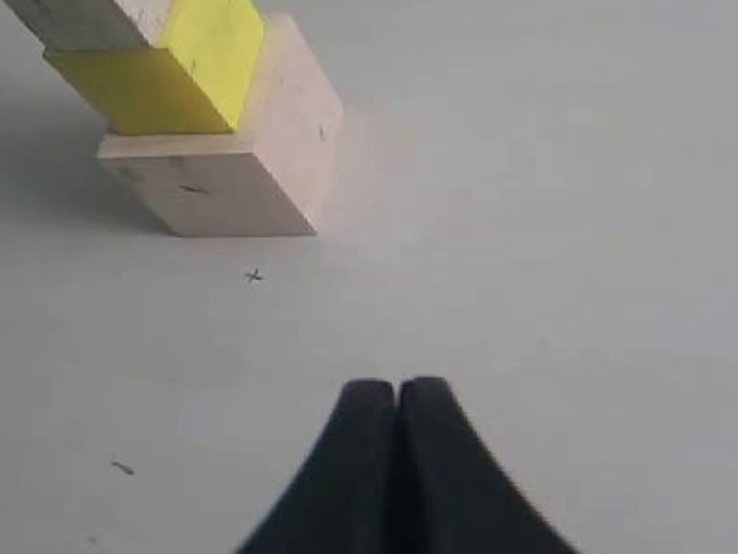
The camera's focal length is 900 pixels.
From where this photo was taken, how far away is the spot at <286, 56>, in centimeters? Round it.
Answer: Roughly 42 centimeters.
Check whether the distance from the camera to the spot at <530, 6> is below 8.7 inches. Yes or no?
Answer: no
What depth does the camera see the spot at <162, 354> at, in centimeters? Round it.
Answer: About 45 centimeters.
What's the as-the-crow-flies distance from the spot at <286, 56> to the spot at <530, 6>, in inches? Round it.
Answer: 6 inches or so.
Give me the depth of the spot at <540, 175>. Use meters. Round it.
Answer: Estimated at 0.43 meters.
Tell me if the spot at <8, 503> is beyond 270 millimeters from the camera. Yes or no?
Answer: yes
